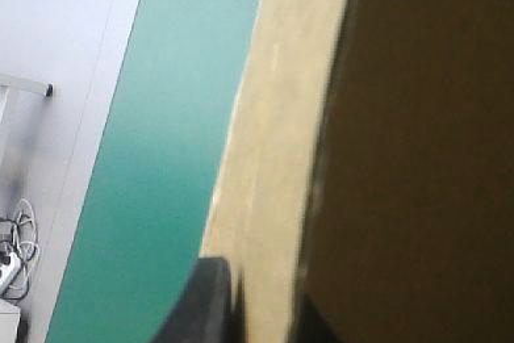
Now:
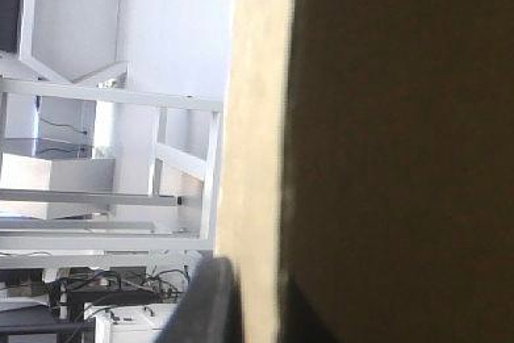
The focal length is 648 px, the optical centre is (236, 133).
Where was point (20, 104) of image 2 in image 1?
out of view
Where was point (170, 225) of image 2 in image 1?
out of view
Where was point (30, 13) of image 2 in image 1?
out of view
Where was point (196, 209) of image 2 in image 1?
out of view
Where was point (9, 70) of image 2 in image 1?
out of view
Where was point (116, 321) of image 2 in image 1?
out of view
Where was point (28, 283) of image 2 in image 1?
out of view
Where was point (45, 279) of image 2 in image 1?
out of view
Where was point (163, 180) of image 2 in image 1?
out of view
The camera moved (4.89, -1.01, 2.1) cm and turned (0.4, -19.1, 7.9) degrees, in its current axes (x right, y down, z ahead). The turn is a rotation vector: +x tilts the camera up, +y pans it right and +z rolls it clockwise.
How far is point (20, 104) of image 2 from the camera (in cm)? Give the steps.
Same point in image 1: out of view, so can't triangulate
Estimated depth ≈ 545.9 cm
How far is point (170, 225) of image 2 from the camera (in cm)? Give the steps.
Same point in image 1: out of view, so can't triangulate
Estimated depth ≈ 356.4 cm
